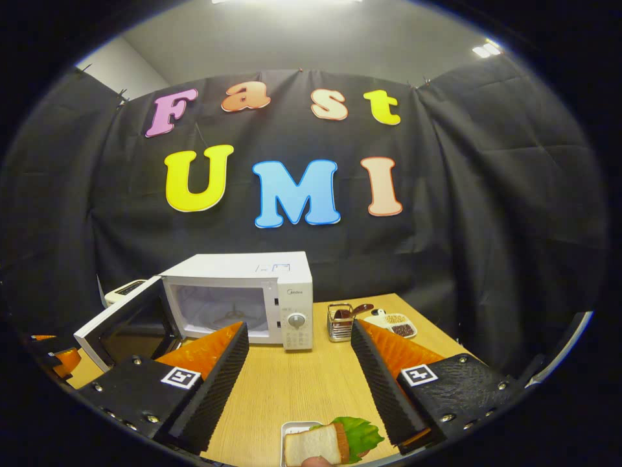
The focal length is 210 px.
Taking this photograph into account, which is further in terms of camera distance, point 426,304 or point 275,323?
point 426,304

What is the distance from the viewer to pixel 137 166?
68.2cm

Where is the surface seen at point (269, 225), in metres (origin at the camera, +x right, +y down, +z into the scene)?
(-0.163, -0.036, 0.801)

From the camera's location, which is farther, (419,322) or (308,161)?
(308,161)

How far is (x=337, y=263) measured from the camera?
0.832 metres

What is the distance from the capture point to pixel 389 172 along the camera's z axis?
861 millimetres

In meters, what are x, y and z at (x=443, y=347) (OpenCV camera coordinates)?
(0.358, 0.336, 0.390)

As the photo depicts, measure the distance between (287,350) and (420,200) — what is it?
2.882 ft

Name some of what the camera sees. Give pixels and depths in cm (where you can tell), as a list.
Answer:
- small snack dish (394, 322): 53.3 cm
- metal cutlery holder (341, 321): 51.5 cm
- sandwich (317, 444)
- small white tray (289, 428)

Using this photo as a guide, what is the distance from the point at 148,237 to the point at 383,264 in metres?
1.046

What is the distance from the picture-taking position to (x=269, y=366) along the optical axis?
1.256ft

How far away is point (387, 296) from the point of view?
79.2 centimetres

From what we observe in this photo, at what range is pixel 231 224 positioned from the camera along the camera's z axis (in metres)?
0.778

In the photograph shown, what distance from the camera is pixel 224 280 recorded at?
42.1 cm

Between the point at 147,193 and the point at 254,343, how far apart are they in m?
0.826

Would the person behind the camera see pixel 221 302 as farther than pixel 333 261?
No

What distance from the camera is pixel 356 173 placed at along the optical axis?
2.768 feet

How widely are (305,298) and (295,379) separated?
0.712 ft
